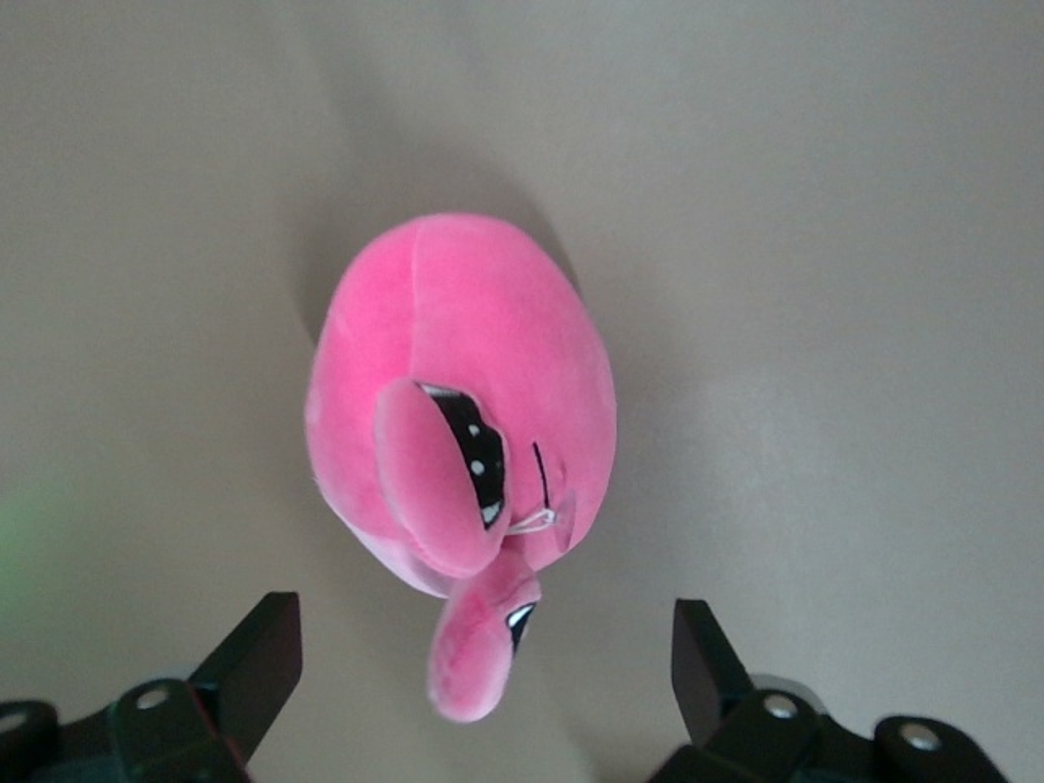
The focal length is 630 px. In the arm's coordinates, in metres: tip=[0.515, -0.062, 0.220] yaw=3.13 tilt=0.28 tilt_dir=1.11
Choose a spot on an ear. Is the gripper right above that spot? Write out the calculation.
Ear: pixel (491, 604)
Where the gripper would land: (514, 532)
Error right in the image ≈ -0.006 m
Error up in the image ≈ -0.020 m
Image right, in the arm's axes = (cos(yaw), sin(yaw)) = (cos(3.13), sin(3.13)) = (-1.000, 0.012)
Image up, in the arm's axes = (-sin(yaw), cos(yaw)) = (-0.012, -1.000)
Move = error right · image right + error up · image up = -0.006 · (-1.000, 0.012) + (-0.020) · (-0.012, -1.000) = (0.006, 0.020) m
New position = tip + move = (0.515, -0.062) + (0.006, 0.020) = (0.521, -0.042) m
Distance to move = √(0.006² + 0.020²) = 0.021 m
Lined up (within 0.02 m)? 0.021 ≥ 0.02, so no
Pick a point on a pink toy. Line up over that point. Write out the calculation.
Pink toy: pixel (462, 406)
Where the gripper would land: (514, 532)
Error right in the image ≈ -0.013 m
Error up in the image ≈ 0.049 m
Image right, in the arm's axes = (cos(yaw), sin(yaw)) = (cos(3.13), sin(3.13)) = (-1.000, 0.012)
Image up, in the arm's axes = (-sin(yaw), cos(yaw)) = (-0.012, -1.000)
Move = error right · image right + error up · image up = -0.013 · (-1.000, 0.012) + 0.049 · (-0.012, -1.000) = (0.012, -0.049) m
New position = tip + move = (0.515, -0.062) + (0.012, -0.049) = (0.527, -0.111) m
Distance to move = √(0.012² + (-0.049)²) = 0.050 m
Lined up already (within 0.02 m)? 0.050 ≥ 0.02, so no
